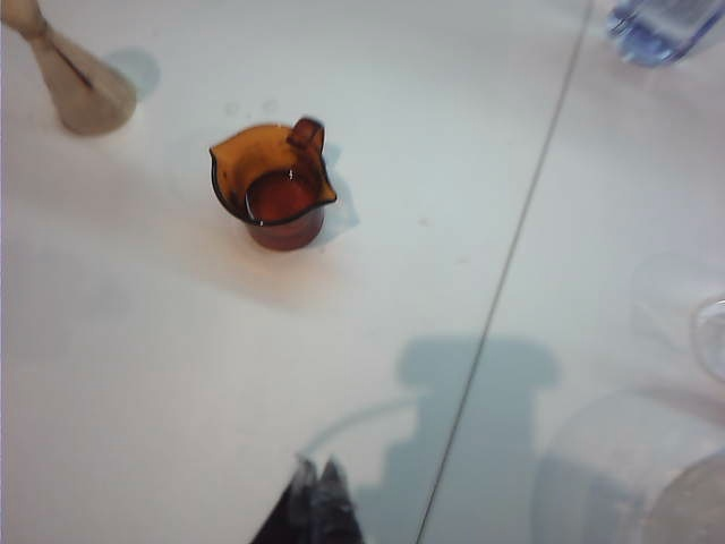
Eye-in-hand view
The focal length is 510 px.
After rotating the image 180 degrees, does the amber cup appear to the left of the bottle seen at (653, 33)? no
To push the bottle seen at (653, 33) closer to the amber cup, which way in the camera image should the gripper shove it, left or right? left
